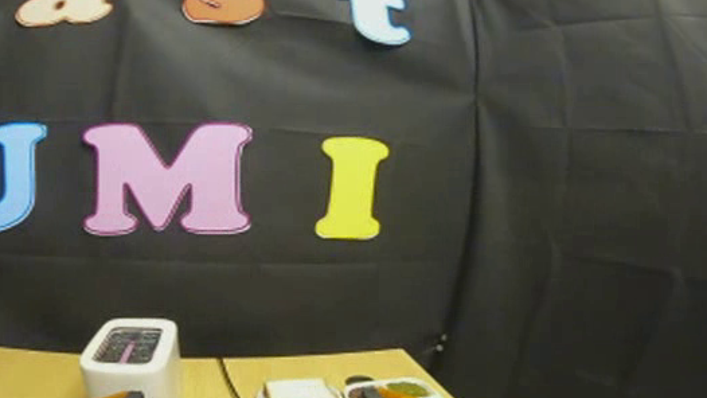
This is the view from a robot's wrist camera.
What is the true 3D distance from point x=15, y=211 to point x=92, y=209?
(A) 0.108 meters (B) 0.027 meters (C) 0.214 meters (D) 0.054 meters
C
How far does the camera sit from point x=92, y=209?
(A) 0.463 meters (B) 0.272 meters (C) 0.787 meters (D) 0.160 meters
C
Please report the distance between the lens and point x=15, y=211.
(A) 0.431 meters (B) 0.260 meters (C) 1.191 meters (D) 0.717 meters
D
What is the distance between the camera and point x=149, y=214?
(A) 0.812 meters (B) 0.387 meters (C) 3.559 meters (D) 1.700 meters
A
